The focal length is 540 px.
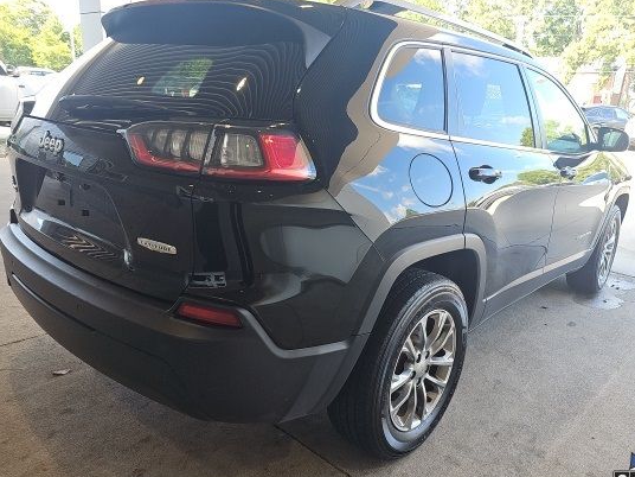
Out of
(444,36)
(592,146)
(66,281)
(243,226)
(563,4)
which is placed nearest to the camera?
(243,226)

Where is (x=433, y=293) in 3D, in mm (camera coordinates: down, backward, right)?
(223, -2160, 469)

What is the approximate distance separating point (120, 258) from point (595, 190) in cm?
323

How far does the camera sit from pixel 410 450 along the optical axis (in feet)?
7.45

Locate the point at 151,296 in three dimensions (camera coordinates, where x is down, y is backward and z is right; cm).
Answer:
(18, -173, -53)

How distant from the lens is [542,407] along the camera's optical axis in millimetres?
2679

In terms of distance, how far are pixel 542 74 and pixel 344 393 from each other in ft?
7.77

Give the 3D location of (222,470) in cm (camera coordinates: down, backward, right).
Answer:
(92, -214, -38)

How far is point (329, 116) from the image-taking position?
1727mm

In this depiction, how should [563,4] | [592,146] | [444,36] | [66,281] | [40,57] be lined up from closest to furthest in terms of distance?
1. [66,281]
2. [444,36]
3. [592,146]
4. [563,4]
5. [40,57]

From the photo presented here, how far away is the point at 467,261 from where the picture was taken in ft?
8.16

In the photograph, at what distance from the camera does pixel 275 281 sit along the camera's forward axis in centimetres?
161

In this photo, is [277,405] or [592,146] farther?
[592,146]

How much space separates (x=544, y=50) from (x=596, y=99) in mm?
5205

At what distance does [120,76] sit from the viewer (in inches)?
82.1

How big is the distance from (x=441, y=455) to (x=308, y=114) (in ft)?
5.14

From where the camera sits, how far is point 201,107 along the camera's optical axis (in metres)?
1.72

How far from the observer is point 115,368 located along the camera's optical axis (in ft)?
6.04

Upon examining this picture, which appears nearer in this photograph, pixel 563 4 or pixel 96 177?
pixel 96 177

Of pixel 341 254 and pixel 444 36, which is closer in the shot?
pixel 341 254

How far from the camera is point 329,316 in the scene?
1.75 meters

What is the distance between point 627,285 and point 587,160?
5.71 ft

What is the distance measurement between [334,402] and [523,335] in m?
1.92
